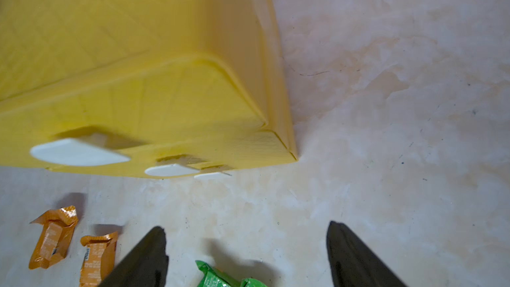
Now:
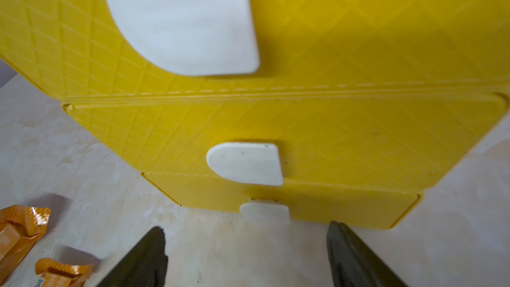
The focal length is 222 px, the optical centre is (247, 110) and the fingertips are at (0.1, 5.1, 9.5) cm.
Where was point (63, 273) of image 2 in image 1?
[100, 241]
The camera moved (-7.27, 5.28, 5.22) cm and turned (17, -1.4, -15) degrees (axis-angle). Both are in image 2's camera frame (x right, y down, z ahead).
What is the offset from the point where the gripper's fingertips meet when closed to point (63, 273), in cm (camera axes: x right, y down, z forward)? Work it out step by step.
Same point in image 1: (100, 241)
Lens distortion: small, but non-square pixels can throw off triangulation
Depth ≈ 19.7 cm
Right of the camera ≈ -16.3 cm
Down from the camera ≈ 13.5 cm
Offset = (right, down, depth) − fingertips = (-16.3, 13.5, 19.7) − (0.1, 5.1, 9.5) = (-16.4, 8.4, 10.2) cm
Between the fingers? no
